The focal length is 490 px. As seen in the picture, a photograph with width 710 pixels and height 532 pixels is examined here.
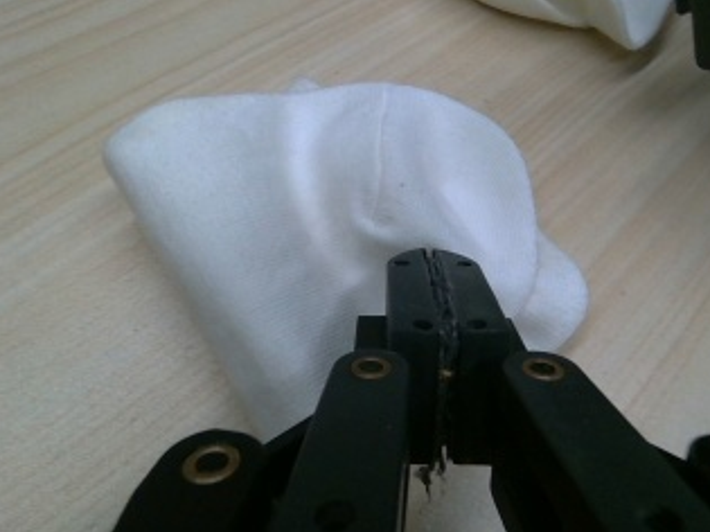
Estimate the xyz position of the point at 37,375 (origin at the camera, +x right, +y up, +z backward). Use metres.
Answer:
(-0.065, -0.023, -0.105)

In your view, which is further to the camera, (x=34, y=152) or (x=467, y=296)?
(x=34, y=152)

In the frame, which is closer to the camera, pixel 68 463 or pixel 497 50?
pixel 68 463

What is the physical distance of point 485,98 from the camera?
15.2 cm

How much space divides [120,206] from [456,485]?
10.1cm

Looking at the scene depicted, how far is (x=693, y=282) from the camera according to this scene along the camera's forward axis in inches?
4.99

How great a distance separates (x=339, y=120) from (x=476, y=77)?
0.244 ft

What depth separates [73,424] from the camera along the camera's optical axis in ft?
0.331

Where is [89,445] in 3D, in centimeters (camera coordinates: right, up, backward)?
(-5.2, -3.5, -9.9)

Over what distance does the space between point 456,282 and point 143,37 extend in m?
0.128

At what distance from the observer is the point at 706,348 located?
11.8 cm

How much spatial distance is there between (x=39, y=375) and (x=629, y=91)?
0.187m

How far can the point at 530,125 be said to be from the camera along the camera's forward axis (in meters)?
0.148

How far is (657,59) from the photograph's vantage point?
0.169 meters

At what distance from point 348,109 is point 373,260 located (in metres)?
0.034

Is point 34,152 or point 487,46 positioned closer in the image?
point 34,152

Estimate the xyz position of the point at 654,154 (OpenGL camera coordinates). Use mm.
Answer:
(95, 35, -148)

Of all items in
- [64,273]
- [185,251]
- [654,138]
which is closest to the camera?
[185,251]

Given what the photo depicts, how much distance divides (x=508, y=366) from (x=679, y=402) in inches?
2.90

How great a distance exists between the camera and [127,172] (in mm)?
89

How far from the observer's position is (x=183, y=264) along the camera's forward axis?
0.291ft

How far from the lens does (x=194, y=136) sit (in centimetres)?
9.3

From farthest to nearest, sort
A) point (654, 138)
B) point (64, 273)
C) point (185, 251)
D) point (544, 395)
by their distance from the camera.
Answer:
point (654, 138)
point (64, 273)
point (185, 251)
point (544, 395)
